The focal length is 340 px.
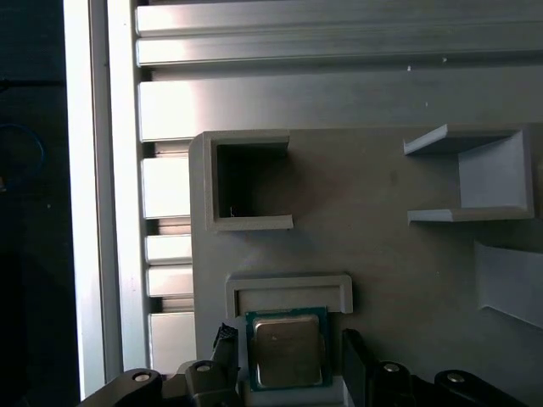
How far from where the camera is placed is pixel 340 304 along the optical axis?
0.15 metres

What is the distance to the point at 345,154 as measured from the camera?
0.17 meters

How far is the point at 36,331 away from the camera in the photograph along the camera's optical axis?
39.10 inches

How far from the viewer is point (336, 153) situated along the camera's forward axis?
0.17 meters

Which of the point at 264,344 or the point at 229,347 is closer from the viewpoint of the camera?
the point at 229,347

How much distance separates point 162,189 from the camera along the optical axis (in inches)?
6.74

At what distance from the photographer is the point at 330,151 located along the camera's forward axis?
16.6 centimetres

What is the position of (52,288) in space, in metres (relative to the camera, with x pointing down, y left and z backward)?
(0.244, 0.661, -0.998)

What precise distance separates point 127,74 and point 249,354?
0.15 metres

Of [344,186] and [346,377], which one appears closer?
[346,377]

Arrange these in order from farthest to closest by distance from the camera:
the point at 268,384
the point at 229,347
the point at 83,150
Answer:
the point at 83,150 > the point at 268,384 > the point at 229,347

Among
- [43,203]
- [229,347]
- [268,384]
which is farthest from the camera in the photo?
[43,203]

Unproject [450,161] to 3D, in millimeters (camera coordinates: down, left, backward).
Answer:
(-23, -89, -167)

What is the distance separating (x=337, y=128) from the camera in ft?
0.55

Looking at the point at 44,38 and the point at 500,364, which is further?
the point at 44,38

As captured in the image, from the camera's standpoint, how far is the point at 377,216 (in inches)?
6.52

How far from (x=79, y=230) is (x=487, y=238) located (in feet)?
0.68

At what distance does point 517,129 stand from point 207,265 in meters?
0.14

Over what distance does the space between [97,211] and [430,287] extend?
172 millimetres

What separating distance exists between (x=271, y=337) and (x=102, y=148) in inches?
4.97

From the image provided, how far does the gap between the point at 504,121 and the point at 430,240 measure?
2.96 inches

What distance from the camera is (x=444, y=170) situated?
167 millimetres

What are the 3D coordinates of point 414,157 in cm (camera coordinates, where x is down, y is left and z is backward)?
(-2.5, -7.1, -16.7)
